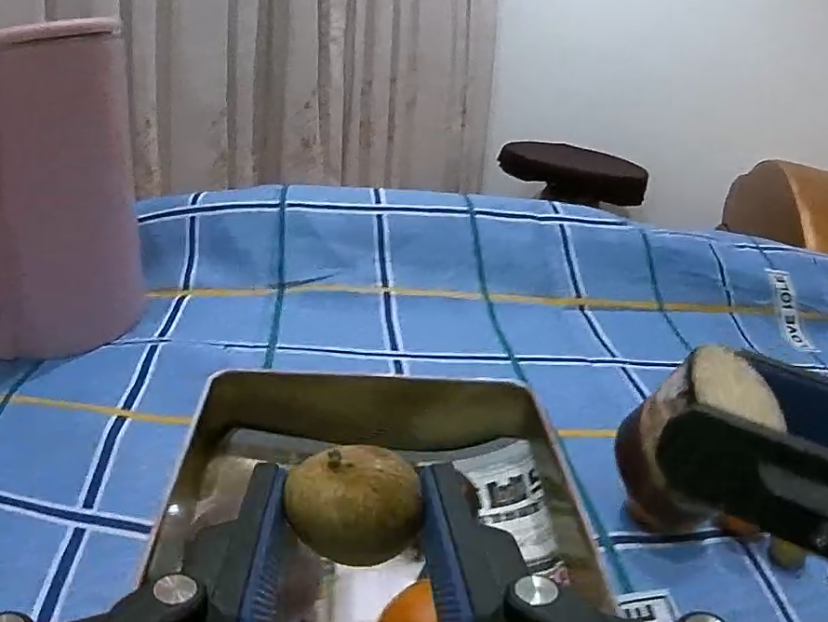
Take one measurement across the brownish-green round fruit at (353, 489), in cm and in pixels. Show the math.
Real size ≈ 2.4 cm
Opposite edges: (353, 446), (353, 565)
Apparent size = 565 - 446 = 119 px
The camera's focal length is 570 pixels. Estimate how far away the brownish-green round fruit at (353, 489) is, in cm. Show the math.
Depth = focal length × real size / apparent size = 570 × 2.4 / 119 = 11.5 cm
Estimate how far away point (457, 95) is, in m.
2.21
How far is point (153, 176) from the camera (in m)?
1.15
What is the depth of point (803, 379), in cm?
10.5
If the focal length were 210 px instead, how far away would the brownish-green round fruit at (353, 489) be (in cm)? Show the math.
Depth = focal length × real size / apparent size = 210 × 2.4 / 119 = 4.2 cm
